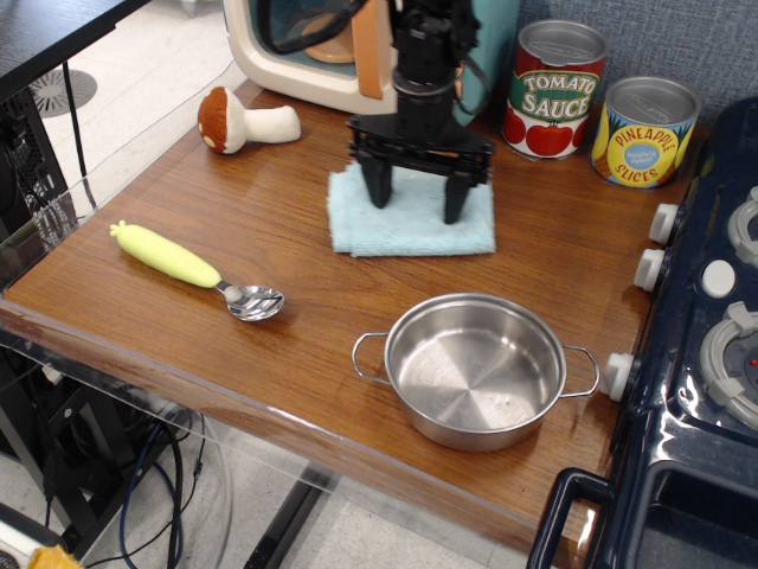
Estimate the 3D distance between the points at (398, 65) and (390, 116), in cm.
5.7
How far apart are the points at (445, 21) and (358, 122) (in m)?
0.096
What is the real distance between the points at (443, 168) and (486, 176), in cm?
3.0
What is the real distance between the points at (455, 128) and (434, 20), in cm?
8.1
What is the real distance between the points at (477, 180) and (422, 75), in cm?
8.8
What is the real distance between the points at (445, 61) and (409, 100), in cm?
3.4
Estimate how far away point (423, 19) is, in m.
0.435
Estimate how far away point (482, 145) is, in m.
0.481
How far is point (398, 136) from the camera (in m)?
0.484
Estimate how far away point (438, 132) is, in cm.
47.8
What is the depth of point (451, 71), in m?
0.458
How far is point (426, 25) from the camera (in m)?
0.430
